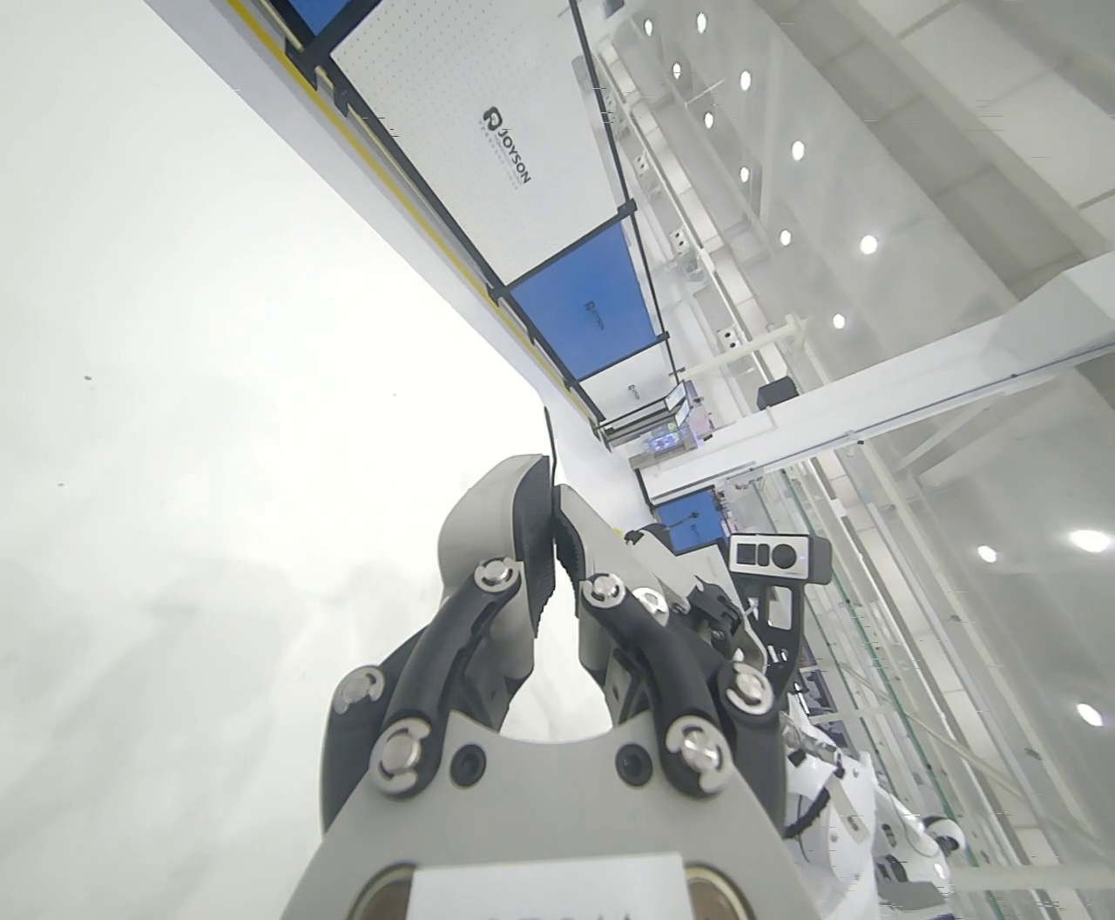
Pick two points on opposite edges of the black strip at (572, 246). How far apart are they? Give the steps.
Physical span ≈ 85.4 cm
Edges: (516, 286), (633, 205)
Span in the image = √((633 − 516)² + (286 − 205)²) = 142 px
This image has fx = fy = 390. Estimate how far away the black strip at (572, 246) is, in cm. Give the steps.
Depth = focal length × physical span / span in the image = 390 × 85.4 / 142 = 234.5 cm
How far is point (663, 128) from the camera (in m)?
5.09
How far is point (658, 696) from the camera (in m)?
0.07
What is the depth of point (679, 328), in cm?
487.5
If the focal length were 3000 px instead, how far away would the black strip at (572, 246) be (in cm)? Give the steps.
Depth = focal length × physical span / span in the image = 3000 × 85.4 / 142 = 1804.2 cm
